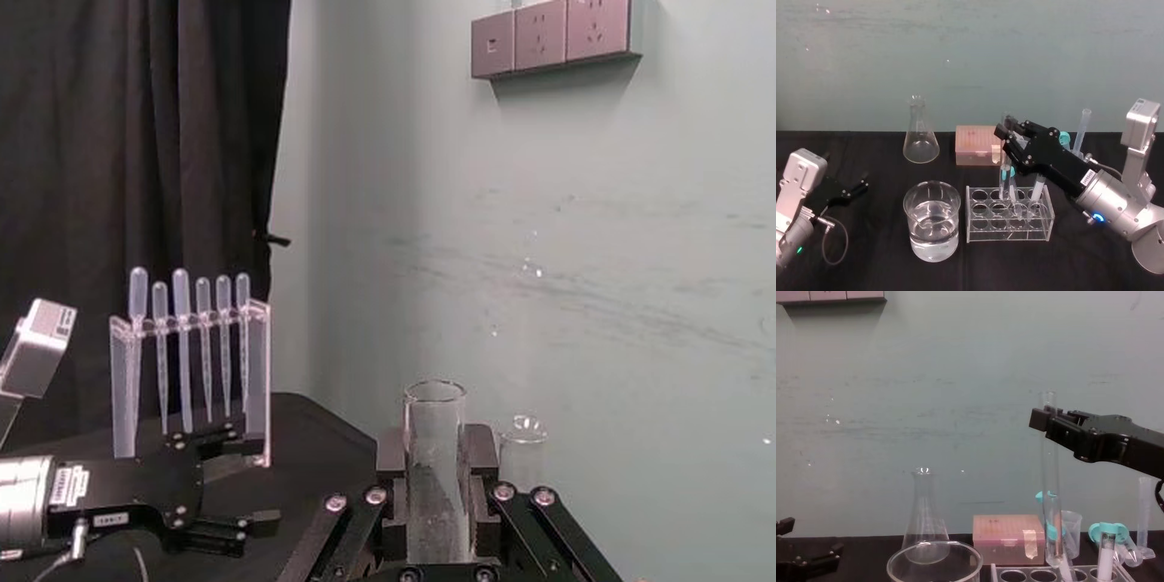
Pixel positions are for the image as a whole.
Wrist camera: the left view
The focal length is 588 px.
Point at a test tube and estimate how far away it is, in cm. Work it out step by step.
Pixel: (436, 408)
Edges: (407, 473), (469, 471)
Size in the image = √((469 − 407)² + (473 − 471)²) = 62 px
Real size ≈ 1.7 cm
Depth = focal length × real size / size in the image = 588 × 1.7 / 62 = 16.1 cm
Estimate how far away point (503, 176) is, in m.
0.92
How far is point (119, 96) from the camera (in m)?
1.10
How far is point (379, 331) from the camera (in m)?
1.22
